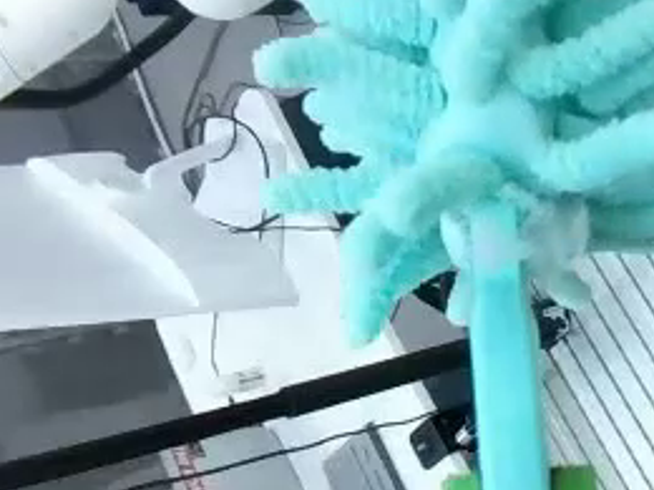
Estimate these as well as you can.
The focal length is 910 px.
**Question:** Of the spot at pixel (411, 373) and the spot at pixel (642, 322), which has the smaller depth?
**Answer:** the spot at pixel (411, 373)

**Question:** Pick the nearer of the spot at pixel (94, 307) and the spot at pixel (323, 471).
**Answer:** the spot at pixel (94, 307)

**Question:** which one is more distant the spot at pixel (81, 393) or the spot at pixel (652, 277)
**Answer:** the spot at pixel (81, 393)

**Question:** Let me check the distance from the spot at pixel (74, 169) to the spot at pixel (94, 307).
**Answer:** around 44.5 cm

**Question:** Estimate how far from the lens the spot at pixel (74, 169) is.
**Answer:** around 122.1 cm

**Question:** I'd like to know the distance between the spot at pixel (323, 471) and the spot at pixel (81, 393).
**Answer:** around 203.3 cm

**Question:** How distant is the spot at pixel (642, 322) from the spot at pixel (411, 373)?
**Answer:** around 27.6 cm

